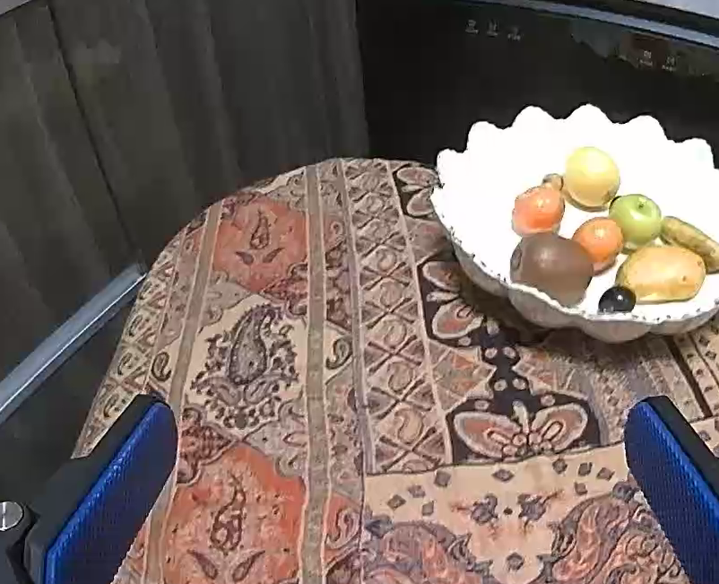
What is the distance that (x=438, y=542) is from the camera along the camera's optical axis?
0.970 ft

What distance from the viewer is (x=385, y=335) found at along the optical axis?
419 mm

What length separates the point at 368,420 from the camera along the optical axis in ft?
1.199

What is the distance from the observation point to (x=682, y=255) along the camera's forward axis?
37.7 cm

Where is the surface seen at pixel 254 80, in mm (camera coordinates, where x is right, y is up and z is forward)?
(-135, 262, 645)

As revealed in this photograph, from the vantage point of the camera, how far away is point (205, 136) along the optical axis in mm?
613

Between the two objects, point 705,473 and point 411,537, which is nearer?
point 705,473

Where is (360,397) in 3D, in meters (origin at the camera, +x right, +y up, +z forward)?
(0.000, -0.074, 0.379)

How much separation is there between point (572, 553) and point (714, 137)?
1.630 ft

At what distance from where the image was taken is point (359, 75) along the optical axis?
0.752 m

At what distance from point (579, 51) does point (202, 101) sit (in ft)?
1.443

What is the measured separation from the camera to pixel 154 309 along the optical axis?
463mm

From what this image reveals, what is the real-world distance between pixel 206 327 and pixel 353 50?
48.0 centimetres

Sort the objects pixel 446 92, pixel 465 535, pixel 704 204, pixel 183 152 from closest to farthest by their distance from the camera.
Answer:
pixel 465 535
pixel 704 204
pixel 183 152
pixel 446 92

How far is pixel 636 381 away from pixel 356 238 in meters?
0.275

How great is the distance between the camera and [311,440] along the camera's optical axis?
1.170 ft

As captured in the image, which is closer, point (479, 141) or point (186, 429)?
point (186, 429)

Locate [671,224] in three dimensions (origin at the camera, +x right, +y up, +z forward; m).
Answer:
(0.272, 0.055, 0.424)

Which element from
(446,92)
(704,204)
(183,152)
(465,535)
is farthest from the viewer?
(446,92)

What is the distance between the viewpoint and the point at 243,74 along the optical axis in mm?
627

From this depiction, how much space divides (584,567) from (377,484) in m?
0.135

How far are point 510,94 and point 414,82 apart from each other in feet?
0.459
